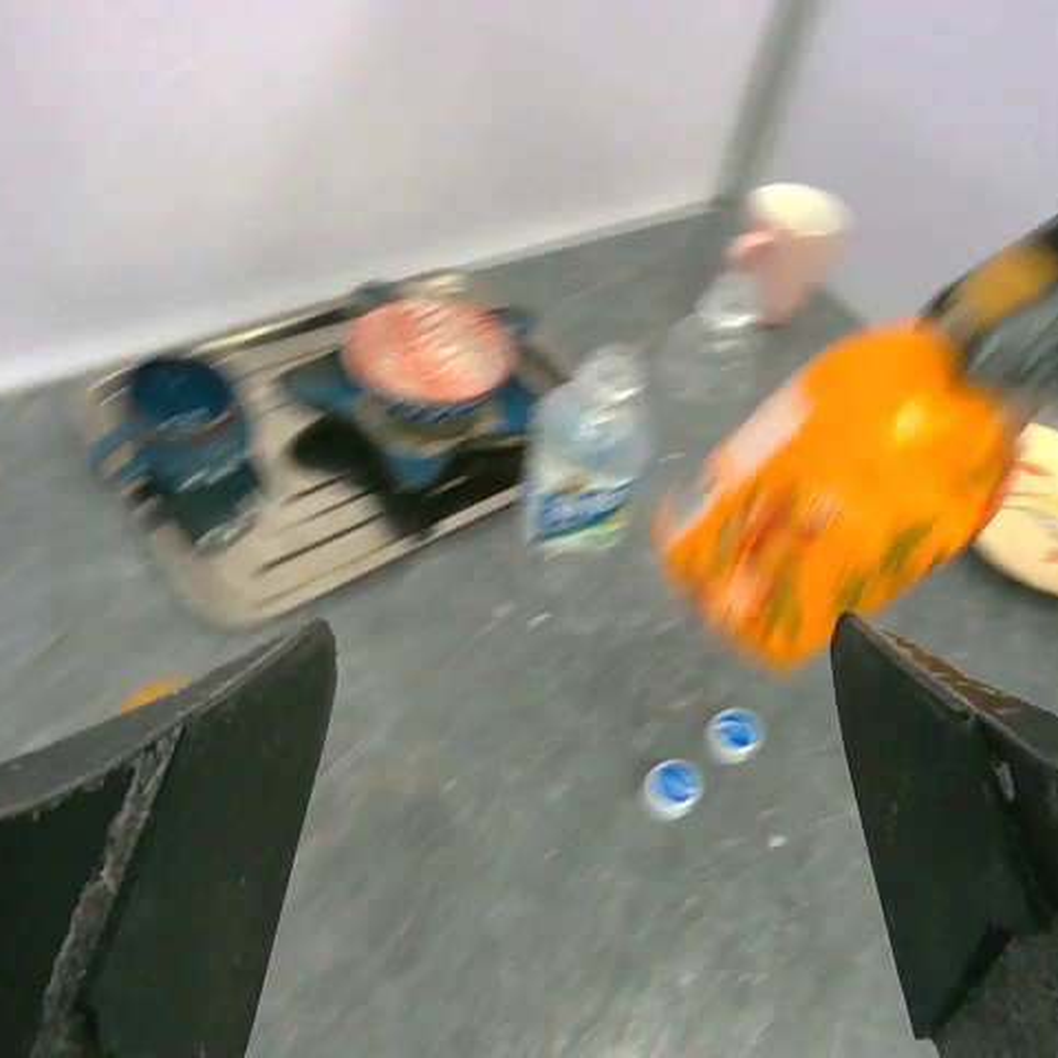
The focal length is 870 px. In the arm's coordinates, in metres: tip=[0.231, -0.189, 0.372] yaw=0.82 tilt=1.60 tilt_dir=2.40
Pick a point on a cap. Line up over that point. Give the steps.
Cap: at (735, 732)
Spot straight below the gripper: (459, 1050)
Gap right in the image ≈ 0.153 m
Gap up in the image ≈ 0.176 m
Image right, in the arm's axes = (cos(yaw), sin(yaw)) = (cos(0.82), sin(0.82)) = (0.682, 0.731)
Image up, in the arm's axes = (-sin(yaw), cos(yaw)) = (-0.731, 0.682)
Move = gap right × image right + gap up × image up = 0.153 × (0.682, 0.731) + 0.176 × (-0.731, 0.682) = (-0.024, 0.232) m
Goal = tip + move = (0.231, -0.189) + (-0.024, 0.232) = (0.207, 0.043) m
Distance to move = √((-0.024)² + 0.232²) = 0.233 m
Lined up before moving (within 0.02 m)? 0.233 ≥ 0.02, so no
